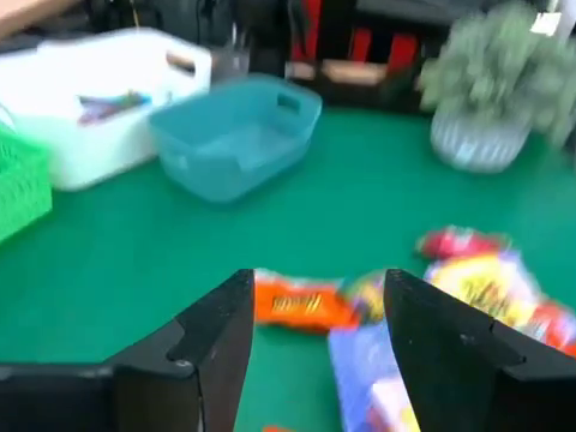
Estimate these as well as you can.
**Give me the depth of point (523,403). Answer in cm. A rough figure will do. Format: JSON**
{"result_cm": 5}

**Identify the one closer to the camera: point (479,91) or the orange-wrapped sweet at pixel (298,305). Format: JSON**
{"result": "orange-wrapped sweet at pixel (298,305)"}

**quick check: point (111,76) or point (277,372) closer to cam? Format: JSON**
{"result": "point (277,372)"}

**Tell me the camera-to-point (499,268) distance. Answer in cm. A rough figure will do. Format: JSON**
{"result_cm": 29}

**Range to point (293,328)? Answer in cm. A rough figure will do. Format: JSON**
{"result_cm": 25}

